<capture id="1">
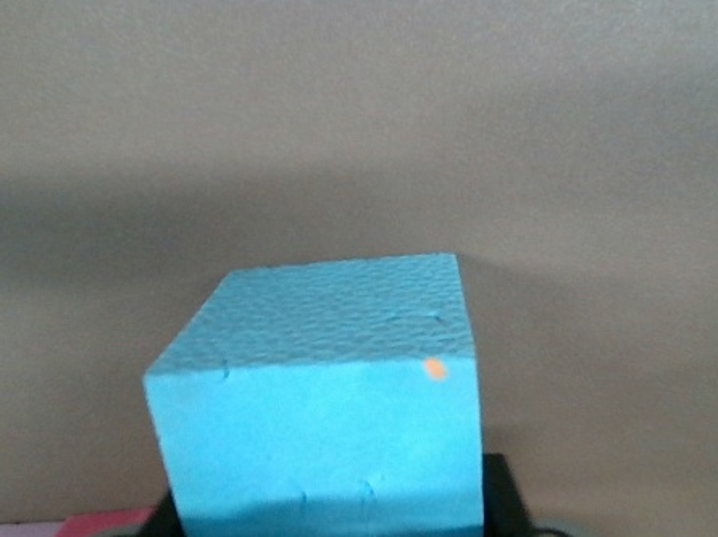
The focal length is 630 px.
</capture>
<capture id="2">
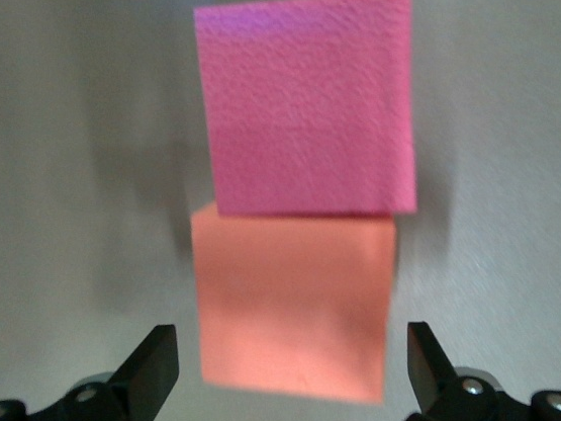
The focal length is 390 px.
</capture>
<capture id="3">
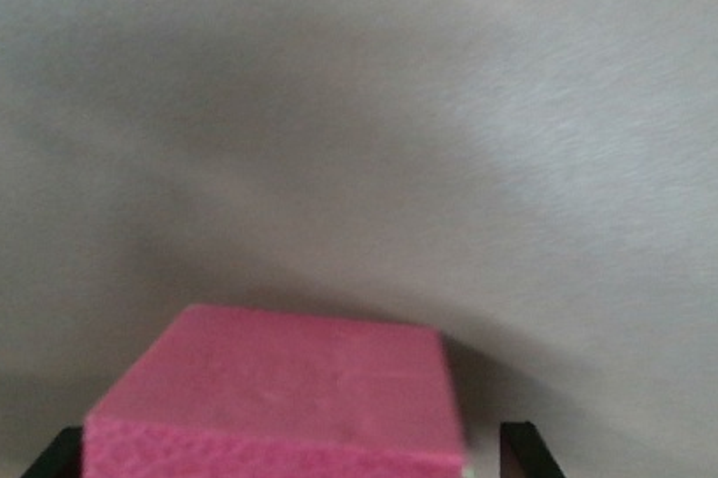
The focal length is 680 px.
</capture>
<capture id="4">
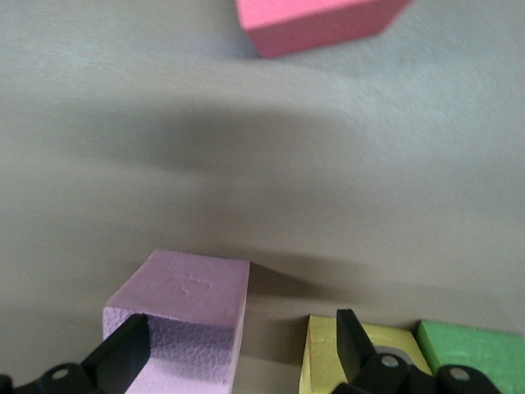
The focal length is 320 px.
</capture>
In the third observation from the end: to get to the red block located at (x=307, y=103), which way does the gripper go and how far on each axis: 0.7 cm to the right, 8.8 cm up, 4.2 cm back.
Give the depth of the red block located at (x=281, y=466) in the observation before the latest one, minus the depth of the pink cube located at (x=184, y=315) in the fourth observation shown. -3.8 cm.
